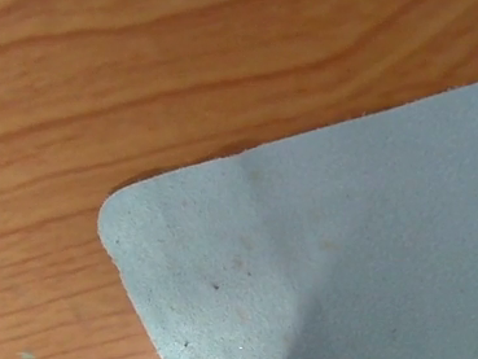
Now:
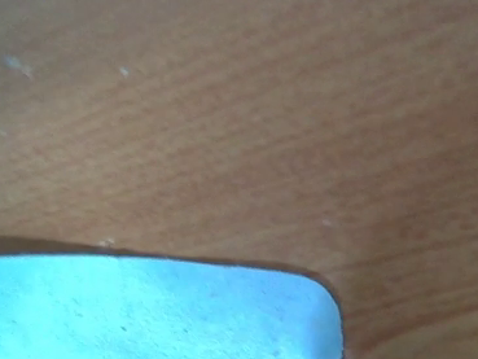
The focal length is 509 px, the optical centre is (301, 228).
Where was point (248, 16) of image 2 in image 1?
out of view
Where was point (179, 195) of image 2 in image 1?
out of view
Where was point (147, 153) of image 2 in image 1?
out of view
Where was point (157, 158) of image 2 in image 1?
out of view
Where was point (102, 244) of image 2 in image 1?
out of view
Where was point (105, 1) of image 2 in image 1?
out of view
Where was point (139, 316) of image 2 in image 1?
out of view
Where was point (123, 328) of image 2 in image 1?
out of view
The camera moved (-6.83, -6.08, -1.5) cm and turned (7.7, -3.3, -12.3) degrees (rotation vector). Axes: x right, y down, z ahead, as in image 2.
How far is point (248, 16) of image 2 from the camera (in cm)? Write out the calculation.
Match in image 1: out of view, so can't triangulate
Depth by eye ≈ 9.8 cm
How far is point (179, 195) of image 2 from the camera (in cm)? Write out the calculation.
Match in image 1: out of view, so can't triangulate
Depth by eye ≈ 11.2 cm
